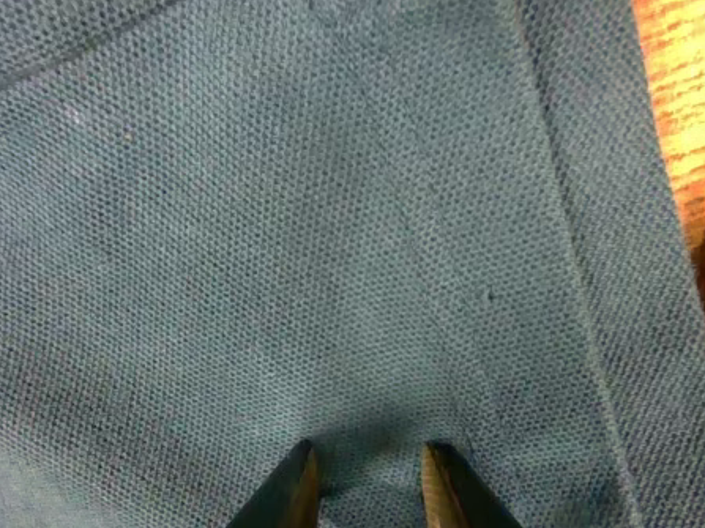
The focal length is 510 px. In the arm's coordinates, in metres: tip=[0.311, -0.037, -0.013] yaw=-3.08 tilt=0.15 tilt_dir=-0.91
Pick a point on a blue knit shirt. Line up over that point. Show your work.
Blue knit shirt: pixel (278, 235)
Spot straight below the gripper: (382, 468)
Gap right in the picture: about -0.017 m
Gap up in the picture: about 0.044 m
Picture right, in the arm's axes = (cos(yaw), sin(yaw)) = (cos(-3.08), sin(-3.08)) = (-0.998, -0.062)
Picture up, in the arm's axes = (-sin(yaw), cos(yaw)) = (0.062, -0.998)
Move = gap right * picture right + gap up * picture up = -0.017 * (-0.998, -0.062) + 0.044 * (0.062, -0.998) = (0.020, -0.043) m
Target = tip + move = (0.311, -0.037) + (0.020, -0.043) = (0.331, -0.080) m
Distance to move = sqrt(0.020^2 + (-0.043)^2) = 0.047 m
Lined up before moving (within 0.02 m)? 0.047 >= 0.02, so no
